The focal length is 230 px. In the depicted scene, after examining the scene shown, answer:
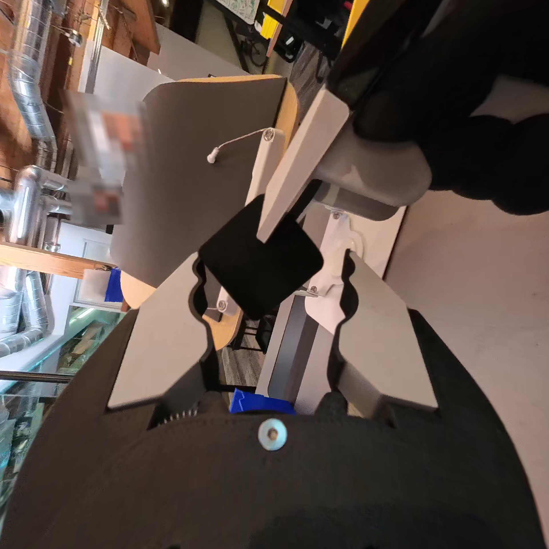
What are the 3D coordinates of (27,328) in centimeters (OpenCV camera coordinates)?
(-306.0, 67.1, 285.1)

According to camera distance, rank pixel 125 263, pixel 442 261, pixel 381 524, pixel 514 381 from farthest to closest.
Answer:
pixel 125 263
pixel 442 261
pixel 514 381
pixel 381 524

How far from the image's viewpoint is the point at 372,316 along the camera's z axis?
8.4cm

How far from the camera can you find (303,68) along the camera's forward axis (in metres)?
3.626

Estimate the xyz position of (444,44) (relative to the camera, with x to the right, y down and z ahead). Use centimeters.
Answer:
(5.6, -7.7, 7.7)

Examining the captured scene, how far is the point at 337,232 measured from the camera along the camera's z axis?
1.274 feet

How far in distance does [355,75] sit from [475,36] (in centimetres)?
3.7

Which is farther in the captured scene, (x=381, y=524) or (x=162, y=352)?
(x=162, y=352)

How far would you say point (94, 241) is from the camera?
3349 millimetres

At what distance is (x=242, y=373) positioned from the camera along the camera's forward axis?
297.9 cm

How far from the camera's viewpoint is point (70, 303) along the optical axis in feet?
11.079

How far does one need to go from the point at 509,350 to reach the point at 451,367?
0.499 ft

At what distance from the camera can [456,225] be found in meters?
0.217

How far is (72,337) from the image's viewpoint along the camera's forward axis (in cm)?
412.5

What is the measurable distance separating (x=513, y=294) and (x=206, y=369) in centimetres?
21.9

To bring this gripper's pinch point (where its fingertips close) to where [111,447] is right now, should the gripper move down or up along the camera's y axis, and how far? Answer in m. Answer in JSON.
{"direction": "down", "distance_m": 0.053}

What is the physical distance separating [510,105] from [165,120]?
0.382m

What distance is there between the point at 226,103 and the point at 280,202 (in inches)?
10.20

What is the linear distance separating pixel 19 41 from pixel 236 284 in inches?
143.02

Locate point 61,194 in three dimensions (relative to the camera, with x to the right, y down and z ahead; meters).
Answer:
(-2.690, -1.011, 2.903)

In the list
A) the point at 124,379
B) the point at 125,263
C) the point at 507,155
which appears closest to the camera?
the point at 124,379

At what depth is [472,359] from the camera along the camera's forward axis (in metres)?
0.182

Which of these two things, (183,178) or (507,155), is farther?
(183,178)

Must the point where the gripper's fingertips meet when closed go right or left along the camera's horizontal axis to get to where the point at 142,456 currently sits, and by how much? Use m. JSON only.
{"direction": "left", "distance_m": 0.026}

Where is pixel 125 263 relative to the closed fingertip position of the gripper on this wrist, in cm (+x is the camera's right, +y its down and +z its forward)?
(-24.2, -0.2, 22.1)

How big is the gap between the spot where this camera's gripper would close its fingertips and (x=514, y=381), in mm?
186

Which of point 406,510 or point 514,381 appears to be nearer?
point 406,510
